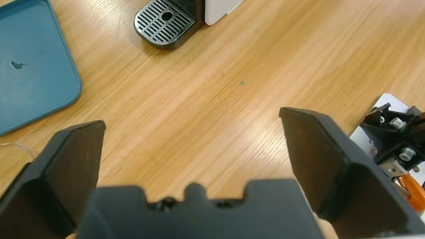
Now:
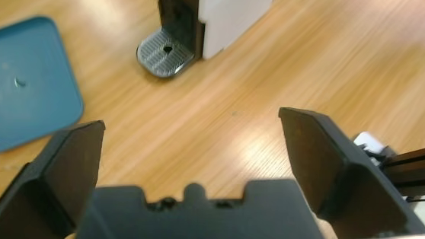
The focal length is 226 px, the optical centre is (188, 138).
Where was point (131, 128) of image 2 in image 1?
[132, 104]
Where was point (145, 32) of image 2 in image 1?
[142, 3]
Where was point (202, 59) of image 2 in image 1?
[204, 26]
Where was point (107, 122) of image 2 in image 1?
[106, 100]
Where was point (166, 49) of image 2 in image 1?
[165, 15]
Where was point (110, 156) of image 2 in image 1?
[112, 134]
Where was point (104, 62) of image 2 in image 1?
[101, 37]
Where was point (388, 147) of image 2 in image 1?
[413, 107]
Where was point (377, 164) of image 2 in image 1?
[403, 124]
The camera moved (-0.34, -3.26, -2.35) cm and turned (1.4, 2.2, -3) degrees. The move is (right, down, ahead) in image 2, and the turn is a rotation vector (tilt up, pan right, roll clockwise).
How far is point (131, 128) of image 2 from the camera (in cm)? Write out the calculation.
In image 1: (132, 104)
Lens distortion: small
Without the rotation = (132, 104) rotated by (-1.4, -2.2, 3) degrees = (125, 106)
Shift in y = 106 - 128 = -22 px
Pixels from centre = 106 - 138 = -32 px
Depth = (focal length · move down - pixels from centre · move ahead) / shift = (226 · (-3.26) - (-32) · (-2.35)) / (-22) = (-736.76 - 75.2) / (-22) = -811.96 / (-22) = 36.9 cm
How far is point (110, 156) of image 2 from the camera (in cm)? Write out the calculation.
In image 1: (112, 134)
Lens distortion: small
Without the rotation = (112, 134) rotated by (-1.4, -2.2, 3) degrees = (102, 135)
Shift in y = 135 - 156 = -21 px
Pixels from centre = 135 - 138 = -3 px
Depth = (focal length · move down - pixels from centre · move ahead) / shift = (226 · (-3.26) - (-3) · (-2.35)) / (-21) = (-736.76 - 7.05) / (-21) = -743.81 / (-21) = 35.4 cm
